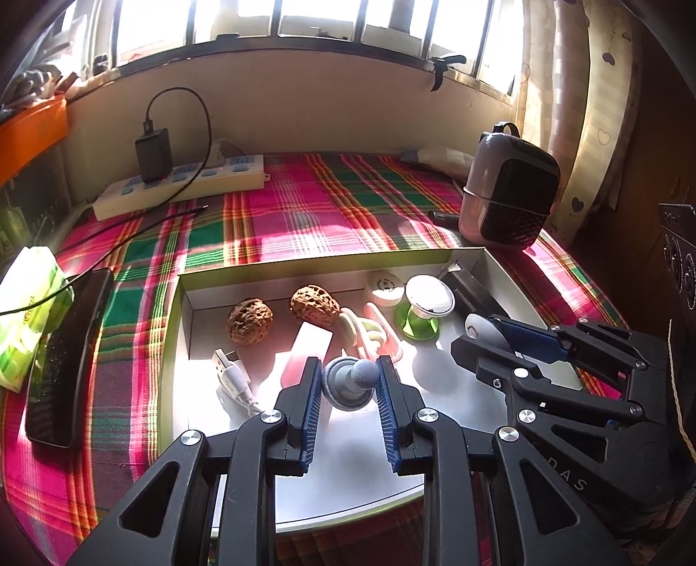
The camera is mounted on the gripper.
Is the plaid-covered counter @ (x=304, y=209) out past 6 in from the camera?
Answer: yes
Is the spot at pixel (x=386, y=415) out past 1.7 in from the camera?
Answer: yes
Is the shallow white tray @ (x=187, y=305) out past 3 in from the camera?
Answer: yes
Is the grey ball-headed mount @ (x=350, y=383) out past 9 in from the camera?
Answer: no
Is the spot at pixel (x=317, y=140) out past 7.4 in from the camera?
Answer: yes
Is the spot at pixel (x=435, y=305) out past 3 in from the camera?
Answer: yes
